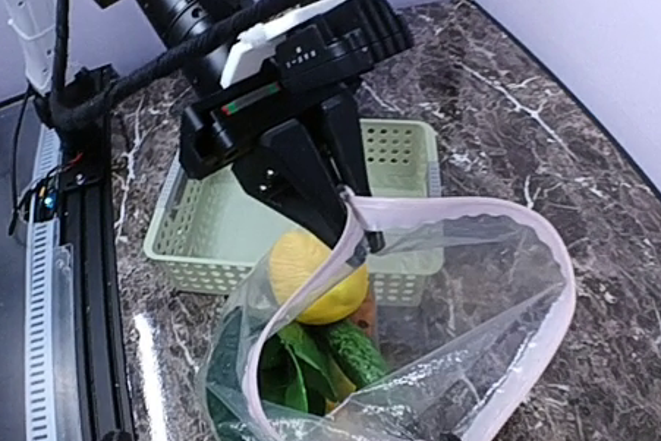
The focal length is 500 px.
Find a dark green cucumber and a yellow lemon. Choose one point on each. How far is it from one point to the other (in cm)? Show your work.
Dark green cucumber: at (356, 355), depth ≈ 31.4 cm
Yellow lemon: at (298, 252), depth ≈ 31.4 cm
Offset in the image plane ≈ 7.8 cm
Depth offset = 31.4 − 31.4 = 0.0 cm
Distance = √(offset in the image plane² + depth offset²) = √(7.8² + 0.0²) = 7.8 cm
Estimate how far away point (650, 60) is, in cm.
52.9
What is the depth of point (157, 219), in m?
0.52
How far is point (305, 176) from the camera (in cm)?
22.9
